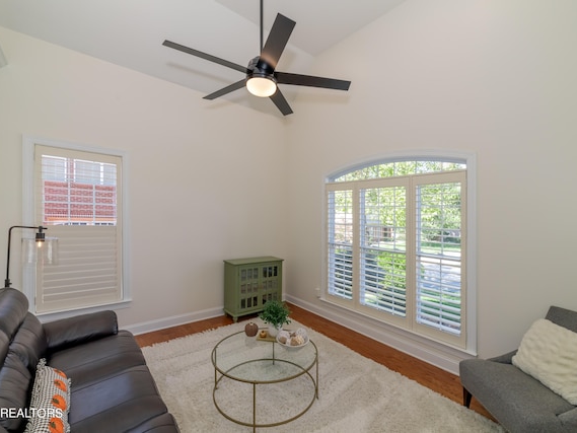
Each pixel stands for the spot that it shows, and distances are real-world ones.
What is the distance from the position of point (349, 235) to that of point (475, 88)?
2156 millimetres

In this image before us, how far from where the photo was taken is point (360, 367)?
273 cm

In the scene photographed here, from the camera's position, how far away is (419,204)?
9.74 ft

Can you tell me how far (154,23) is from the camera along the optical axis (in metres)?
3.09

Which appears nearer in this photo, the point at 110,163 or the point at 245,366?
the point at 245,366

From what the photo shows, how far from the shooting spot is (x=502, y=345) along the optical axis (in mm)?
2389

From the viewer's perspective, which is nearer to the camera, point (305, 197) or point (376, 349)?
point (376, 349)

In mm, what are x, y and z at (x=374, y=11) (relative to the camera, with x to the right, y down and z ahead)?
(1033, -2446, 3232)

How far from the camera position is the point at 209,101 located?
13.4ft

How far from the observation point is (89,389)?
1.71 metres

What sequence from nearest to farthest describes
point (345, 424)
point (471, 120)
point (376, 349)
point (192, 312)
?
1. point (345, 424)
2. point (471, 120)
3. point (376, 349)
4. point (192, 312)

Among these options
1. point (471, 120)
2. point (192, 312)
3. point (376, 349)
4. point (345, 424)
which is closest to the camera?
point (345, 424)

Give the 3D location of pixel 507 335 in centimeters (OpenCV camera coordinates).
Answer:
(194, 105, 237)

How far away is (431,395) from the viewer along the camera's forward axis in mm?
2296

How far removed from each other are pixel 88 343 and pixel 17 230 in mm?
1553

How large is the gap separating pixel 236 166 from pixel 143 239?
1.72 m

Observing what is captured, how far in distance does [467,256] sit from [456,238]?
19 cm

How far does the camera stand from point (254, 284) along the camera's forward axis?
4.11m

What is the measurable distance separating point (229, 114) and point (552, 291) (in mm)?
4312

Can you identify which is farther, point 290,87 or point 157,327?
point 290,87

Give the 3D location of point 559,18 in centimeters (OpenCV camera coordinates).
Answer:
(212, -155, 207)

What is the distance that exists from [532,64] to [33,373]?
425 centimetres

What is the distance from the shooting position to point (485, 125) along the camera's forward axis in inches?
97.5
